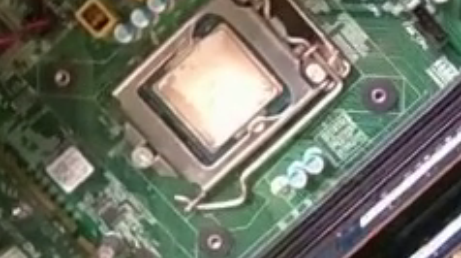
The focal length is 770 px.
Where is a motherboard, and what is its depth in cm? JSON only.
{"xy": [159, 24], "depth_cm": 25.4}
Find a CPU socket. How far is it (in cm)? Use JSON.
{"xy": [248, 68], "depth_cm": 25.1}
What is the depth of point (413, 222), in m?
0.241
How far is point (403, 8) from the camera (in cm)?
25.4
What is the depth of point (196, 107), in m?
0.252
